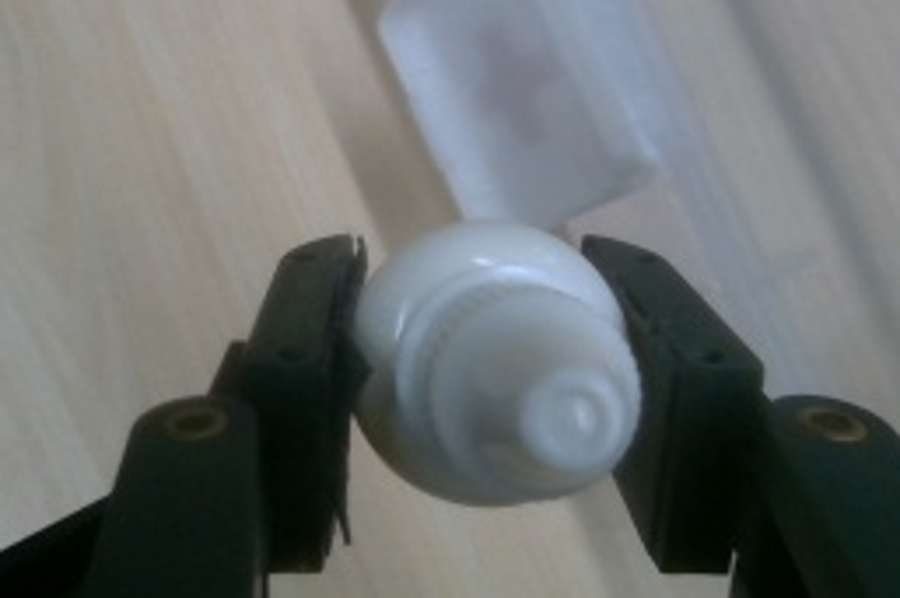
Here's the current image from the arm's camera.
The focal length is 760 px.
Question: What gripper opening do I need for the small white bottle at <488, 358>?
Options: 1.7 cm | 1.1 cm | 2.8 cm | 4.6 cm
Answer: 2.8 cm

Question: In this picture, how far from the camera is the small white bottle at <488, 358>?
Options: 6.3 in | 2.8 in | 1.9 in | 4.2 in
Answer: 2.8 in

